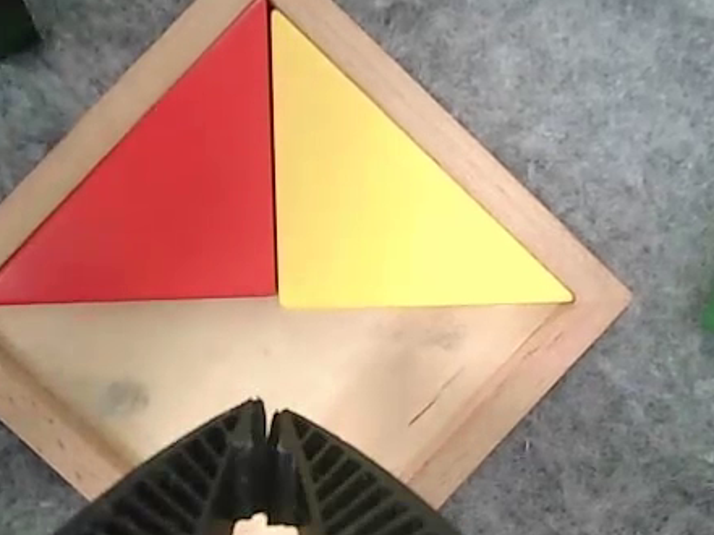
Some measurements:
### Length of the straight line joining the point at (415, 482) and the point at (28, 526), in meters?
About 0.094 meters

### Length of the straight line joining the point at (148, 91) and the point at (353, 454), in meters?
About 0.101 meters

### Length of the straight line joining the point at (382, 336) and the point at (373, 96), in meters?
About 0.057 meters

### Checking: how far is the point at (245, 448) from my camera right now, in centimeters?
About 11.5 centimeters

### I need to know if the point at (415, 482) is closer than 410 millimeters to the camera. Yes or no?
Yes

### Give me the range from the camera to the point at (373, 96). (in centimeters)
About 17.2 centimeters

